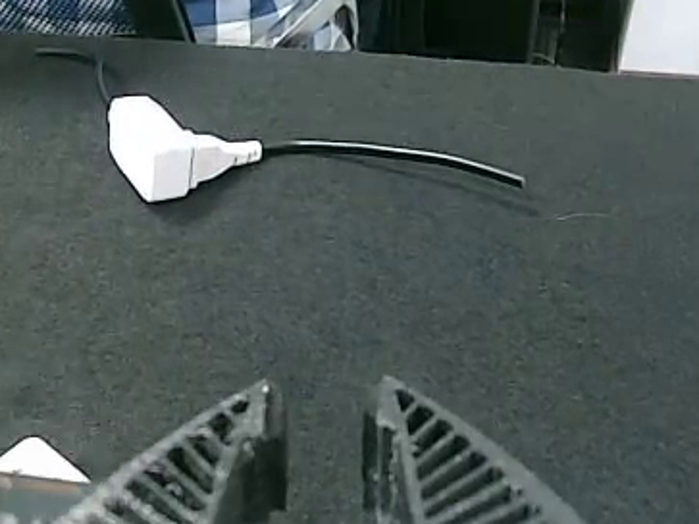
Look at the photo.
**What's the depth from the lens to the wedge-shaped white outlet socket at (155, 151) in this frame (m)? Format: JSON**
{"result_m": 0.351}

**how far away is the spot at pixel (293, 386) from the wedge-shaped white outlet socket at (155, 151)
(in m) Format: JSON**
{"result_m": 0.124}

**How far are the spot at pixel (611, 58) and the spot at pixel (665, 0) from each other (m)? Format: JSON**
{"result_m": 0.142}

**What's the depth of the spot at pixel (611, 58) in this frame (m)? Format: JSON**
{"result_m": 1.727}

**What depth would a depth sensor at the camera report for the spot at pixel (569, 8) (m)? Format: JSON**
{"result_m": 1.760}

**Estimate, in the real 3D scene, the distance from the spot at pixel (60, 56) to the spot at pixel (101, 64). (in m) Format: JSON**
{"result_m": 0.024}

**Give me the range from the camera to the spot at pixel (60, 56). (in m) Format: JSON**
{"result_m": 0.454}

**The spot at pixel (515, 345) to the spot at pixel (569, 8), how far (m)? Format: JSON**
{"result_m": 1.608}

